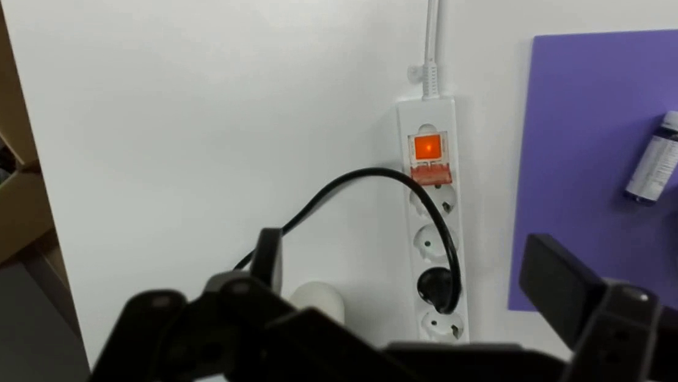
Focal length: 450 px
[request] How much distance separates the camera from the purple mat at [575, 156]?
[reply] 409 millimetres
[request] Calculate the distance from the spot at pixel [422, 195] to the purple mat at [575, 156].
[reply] 141 millimetres
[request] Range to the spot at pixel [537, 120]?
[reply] 406 millimetres
